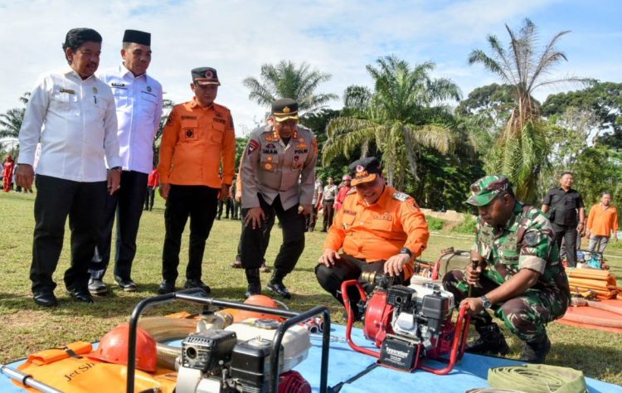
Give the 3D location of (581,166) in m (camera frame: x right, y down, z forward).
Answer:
(13.61, -1.52, 27.05)

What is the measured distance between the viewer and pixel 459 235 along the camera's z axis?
22.0 m

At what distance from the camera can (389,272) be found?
4.12m

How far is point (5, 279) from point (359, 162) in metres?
3.94

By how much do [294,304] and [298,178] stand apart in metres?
1.29

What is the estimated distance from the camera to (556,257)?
12.9 feet

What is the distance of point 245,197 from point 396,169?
23437mm

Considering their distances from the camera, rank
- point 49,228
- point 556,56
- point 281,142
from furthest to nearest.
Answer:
point 556,56
point 281,142
point 49,228

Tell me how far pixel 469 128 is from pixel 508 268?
3084cm

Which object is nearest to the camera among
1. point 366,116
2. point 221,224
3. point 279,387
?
point 279,387

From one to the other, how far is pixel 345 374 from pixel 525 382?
3.62 feet

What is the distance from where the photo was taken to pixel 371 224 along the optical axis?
4648 mm

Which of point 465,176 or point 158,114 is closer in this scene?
point 158,114

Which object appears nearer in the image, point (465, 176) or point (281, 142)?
point (281, 142)

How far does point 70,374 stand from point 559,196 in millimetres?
9582

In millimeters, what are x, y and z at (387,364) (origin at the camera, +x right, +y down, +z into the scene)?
(524, 1146, 3672)

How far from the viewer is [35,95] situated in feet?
14.4

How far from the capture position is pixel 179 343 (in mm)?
3844

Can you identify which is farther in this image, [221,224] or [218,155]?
[221,224]

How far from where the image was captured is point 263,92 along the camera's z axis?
108 feet

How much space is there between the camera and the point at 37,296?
180 inches

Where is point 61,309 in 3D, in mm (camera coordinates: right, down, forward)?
(-2097, 953, 4527)

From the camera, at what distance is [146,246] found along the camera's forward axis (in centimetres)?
945
